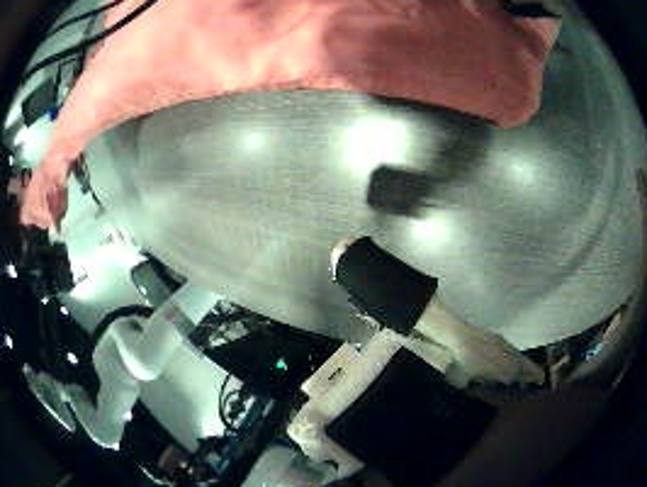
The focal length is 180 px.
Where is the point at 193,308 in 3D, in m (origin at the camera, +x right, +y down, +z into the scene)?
(-0.308, 0.162, 0.372)

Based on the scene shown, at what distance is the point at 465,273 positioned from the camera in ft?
0.318

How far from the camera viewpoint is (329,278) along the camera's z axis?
14.0cm

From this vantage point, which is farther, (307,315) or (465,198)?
(307,315)

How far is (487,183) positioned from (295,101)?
0.336 ft

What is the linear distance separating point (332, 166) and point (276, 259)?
0.300ft

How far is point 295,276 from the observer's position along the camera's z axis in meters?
0.154

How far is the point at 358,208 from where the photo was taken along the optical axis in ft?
0.320

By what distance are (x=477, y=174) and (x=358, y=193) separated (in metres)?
0.060

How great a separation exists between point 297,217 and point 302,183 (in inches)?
0.94

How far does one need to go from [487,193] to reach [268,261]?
0.523ft

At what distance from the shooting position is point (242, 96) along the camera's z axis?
0.078m

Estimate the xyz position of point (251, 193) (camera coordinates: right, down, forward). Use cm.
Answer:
(-5.0, -3.4, 11.8)

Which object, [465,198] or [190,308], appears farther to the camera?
[190,308]

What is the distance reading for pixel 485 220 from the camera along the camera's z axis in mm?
75

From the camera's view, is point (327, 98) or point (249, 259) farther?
point (249, 259)

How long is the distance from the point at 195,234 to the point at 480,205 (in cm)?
25.0

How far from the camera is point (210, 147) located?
0.106 metres

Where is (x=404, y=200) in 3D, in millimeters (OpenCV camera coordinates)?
(41, -21, 86)

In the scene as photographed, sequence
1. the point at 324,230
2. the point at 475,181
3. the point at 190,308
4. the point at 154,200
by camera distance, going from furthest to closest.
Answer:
the point at 190,308, the point at 154,200, the point at 324,230, the point at 475,181

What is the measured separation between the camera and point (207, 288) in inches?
10.49

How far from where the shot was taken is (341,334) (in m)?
0.190

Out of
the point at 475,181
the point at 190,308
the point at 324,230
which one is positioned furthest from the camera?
the point at 190,308
